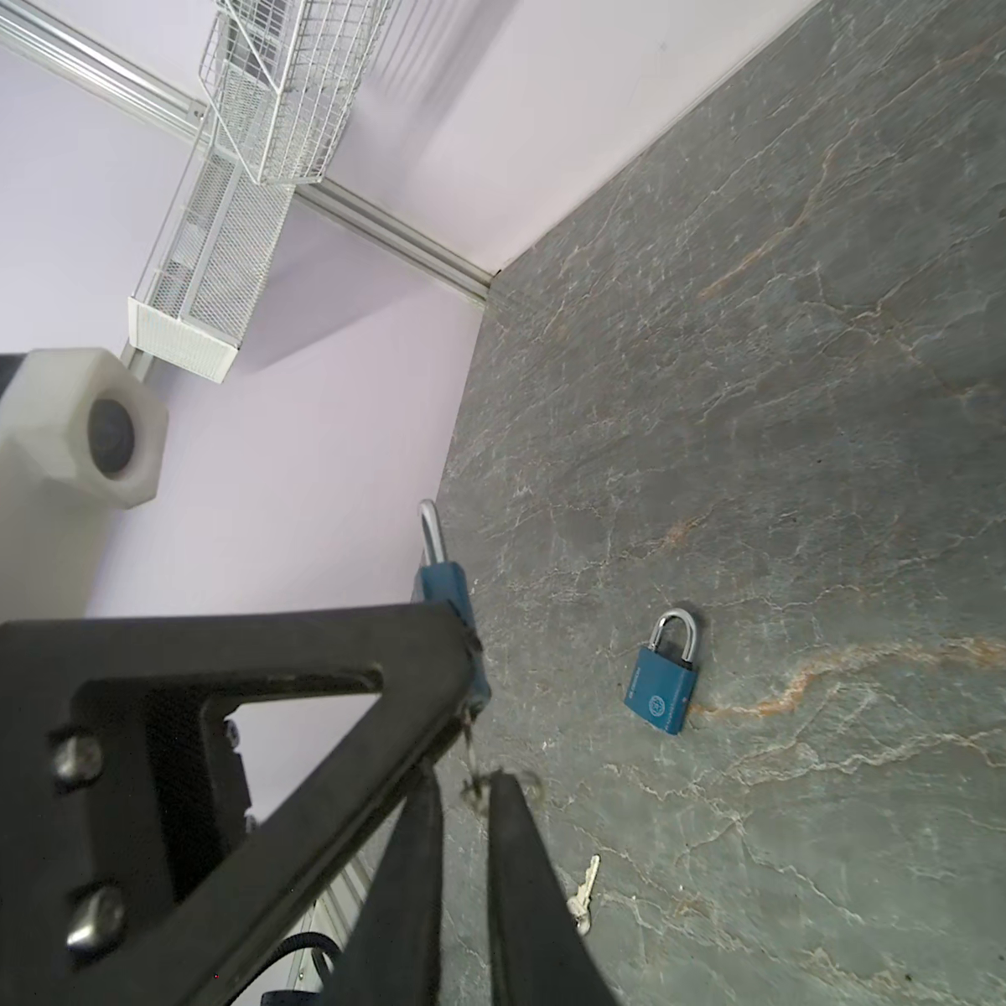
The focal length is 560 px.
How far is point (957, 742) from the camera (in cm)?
21.0
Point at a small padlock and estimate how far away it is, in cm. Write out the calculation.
Location: (663, 679)
Opposite edges: (650, 722), (684, 610)
Size in the image = sqrt((684 - 650)**2 + (722 - 610)**2) = 117 px
True size ~ 6.4 cm
Distance from the camera = focal length * true size / size in the image = 560 * 6.4 / 117 = 30.6 cm
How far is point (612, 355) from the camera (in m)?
0.487
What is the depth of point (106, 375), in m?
0.137
